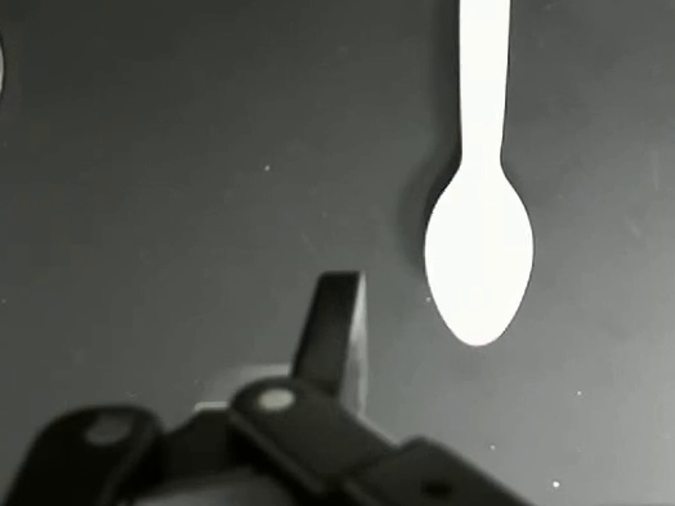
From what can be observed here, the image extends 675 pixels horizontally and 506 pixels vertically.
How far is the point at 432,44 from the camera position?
0.261m

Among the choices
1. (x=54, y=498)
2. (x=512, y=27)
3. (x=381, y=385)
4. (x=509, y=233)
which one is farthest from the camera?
(x=381, y=385)

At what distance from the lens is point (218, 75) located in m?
0.270

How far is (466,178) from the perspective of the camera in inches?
10.70

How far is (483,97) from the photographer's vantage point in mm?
262

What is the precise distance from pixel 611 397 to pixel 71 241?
17.6cm

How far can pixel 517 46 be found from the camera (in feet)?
0.849

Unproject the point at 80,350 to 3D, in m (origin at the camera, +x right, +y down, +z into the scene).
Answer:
(-0.080, 0.030, 0.312)

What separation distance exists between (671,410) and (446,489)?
23.4 cm

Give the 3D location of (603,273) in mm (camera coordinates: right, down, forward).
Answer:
(82, 6, 284)

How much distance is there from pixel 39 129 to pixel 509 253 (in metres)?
0.141

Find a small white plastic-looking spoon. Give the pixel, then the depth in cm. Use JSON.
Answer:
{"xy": [486, 54], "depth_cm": 25.7}

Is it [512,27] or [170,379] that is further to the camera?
[170,379]

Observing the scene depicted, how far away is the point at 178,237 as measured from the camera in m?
0.292

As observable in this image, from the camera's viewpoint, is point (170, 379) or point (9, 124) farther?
point (170, 379)

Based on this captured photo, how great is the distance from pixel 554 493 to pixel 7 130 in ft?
0.682

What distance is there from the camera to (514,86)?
26.3 cm

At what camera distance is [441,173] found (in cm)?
27.6
